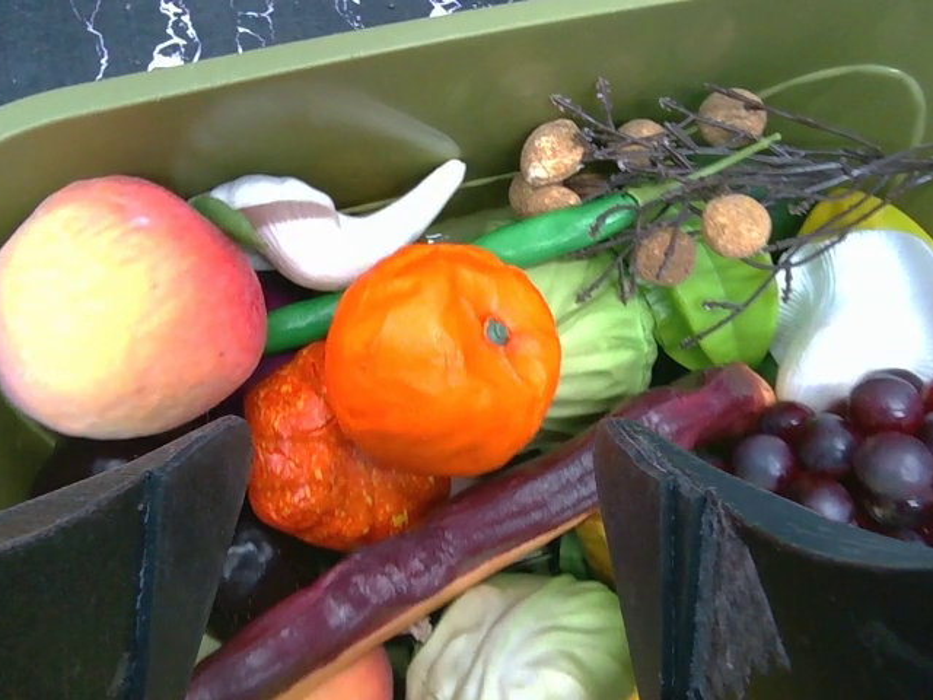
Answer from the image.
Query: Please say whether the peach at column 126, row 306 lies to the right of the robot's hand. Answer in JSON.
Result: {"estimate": false}
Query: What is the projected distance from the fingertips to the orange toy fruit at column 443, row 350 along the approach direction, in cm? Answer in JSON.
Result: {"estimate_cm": 2.5}
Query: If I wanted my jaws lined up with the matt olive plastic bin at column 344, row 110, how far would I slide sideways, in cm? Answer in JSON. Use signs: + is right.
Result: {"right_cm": -2.3}
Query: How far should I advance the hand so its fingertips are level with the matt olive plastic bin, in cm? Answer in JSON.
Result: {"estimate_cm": 9.2}
